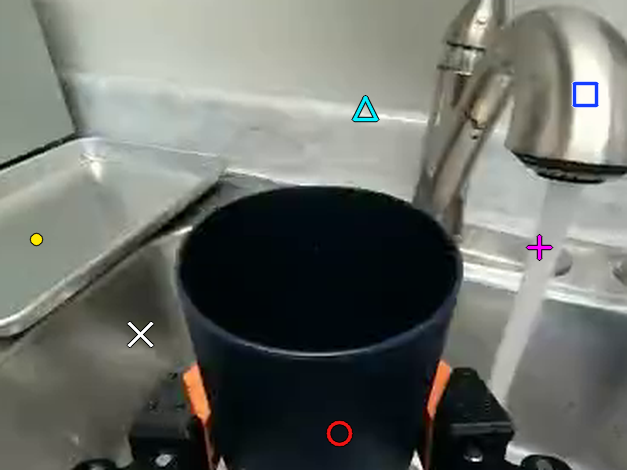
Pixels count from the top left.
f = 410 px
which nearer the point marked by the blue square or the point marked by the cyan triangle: the point marked by the blue square
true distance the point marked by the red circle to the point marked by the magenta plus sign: 122 millimeters
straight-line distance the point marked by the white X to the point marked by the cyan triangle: 341 millimeters
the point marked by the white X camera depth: 395 millimeters
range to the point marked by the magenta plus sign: 171 millimeters
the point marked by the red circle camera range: 100 millimeters
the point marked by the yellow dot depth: 403 millimeters
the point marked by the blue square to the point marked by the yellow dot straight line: 450 millimeters
